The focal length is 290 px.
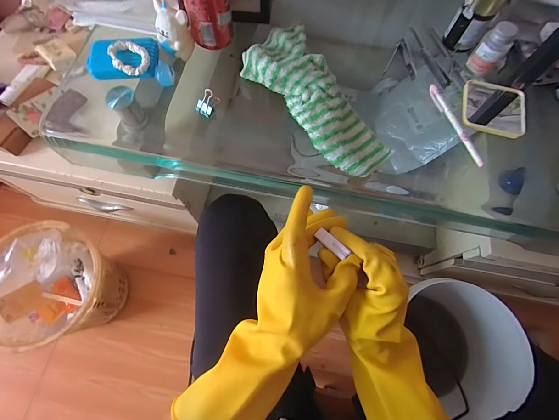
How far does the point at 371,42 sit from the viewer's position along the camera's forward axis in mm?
643

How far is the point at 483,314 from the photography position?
2.073ft

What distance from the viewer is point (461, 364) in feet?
2.236

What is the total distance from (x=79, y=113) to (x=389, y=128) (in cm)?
68.3

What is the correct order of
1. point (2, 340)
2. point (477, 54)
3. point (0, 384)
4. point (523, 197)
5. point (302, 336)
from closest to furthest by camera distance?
1. point (302, 336)
2. point (477, 54)
3. point (523, 197)
4. point (2, 340)
5. point (0, 384)

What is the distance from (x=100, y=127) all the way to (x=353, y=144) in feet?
1.640

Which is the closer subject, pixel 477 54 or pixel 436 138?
pixel 477 54

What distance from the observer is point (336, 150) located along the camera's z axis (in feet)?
1.289

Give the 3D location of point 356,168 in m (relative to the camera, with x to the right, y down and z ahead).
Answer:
(0.102, -0.054, 0.389)

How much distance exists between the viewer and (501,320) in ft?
1.960

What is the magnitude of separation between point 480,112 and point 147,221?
778 millimetres

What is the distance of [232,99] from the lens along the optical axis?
0.775 metres

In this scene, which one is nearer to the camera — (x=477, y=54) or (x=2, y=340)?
(x=477, y=54)

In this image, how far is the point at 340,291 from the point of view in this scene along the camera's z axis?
0.273 meters

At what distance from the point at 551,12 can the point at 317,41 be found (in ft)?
1.426

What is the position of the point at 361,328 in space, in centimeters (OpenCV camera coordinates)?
(8.0, 11.6, 28.7)

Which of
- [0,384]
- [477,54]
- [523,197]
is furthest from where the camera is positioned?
[0,384]

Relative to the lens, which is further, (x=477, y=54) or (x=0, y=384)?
(x=0, y=384)

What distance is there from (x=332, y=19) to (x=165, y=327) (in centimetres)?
87.0

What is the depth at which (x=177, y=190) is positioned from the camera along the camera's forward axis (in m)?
0.560

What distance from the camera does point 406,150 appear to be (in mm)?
679

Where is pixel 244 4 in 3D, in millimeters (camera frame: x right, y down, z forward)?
(-62, -365, 524)

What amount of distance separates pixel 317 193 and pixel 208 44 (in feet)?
1.284
